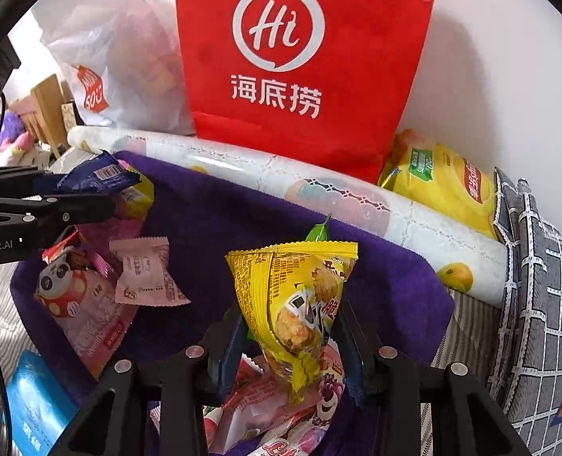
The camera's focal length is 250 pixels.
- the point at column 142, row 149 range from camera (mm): 228
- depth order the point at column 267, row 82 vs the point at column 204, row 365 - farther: point at column 267, row 82
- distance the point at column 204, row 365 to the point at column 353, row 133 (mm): 192
